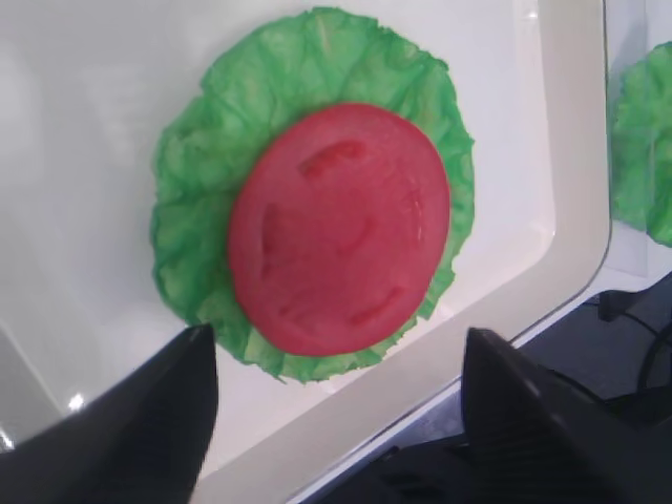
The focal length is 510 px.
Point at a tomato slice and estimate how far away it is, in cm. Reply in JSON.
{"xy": [339, 223], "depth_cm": 15.8}
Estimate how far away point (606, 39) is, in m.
0.215
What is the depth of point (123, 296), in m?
0.164
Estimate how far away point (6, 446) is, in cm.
15.7
